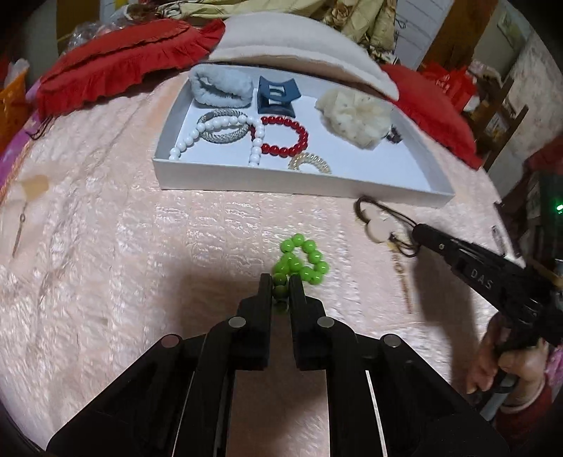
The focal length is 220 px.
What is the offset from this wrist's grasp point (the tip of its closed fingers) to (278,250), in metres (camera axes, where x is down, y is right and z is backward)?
(-0.020, 0.000, -0.022)

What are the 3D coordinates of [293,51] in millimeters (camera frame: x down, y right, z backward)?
(-307, 25, -277)

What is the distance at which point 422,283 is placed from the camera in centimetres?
16.9

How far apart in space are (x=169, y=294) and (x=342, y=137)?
9.57 inches

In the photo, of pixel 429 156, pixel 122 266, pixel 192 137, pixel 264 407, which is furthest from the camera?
pixel 429 156

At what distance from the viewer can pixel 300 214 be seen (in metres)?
0.173

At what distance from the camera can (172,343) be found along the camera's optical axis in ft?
0.206

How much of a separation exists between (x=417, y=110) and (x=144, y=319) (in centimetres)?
58.5

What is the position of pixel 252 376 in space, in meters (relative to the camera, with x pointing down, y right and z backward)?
(0.087, -0.016, -0.107)

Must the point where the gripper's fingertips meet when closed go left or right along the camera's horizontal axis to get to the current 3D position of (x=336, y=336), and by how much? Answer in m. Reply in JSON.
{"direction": "right", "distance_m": 0.021}

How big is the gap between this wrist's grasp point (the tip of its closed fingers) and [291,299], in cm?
3.6

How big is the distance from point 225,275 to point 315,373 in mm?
87

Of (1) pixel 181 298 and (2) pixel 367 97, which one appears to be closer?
(1) pixel 181 298

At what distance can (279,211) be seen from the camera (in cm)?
17.0

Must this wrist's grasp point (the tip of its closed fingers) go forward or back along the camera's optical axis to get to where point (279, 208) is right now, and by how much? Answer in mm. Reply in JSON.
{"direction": "forward", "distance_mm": 40}

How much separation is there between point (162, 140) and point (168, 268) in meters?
0.100

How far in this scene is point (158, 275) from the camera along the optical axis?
4.85 inches

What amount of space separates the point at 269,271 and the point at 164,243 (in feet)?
0.246

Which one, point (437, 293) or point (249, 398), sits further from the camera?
point (437, 293)

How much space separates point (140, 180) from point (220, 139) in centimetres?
8.4

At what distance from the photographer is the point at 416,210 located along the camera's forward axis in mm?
216

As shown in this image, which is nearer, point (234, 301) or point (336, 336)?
point (336, 336)

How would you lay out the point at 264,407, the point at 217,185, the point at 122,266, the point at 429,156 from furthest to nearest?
the point at 429,156, the point at 217,185, the point at 122,266, the point at 264,407

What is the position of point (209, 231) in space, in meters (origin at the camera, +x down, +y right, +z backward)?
(0.001, -0.048, -0.147)

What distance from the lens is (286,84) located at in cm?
23.5

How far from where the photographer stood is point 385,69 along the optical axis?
0.428m

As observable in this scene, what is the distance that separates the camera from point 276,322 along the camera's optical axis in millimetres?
128
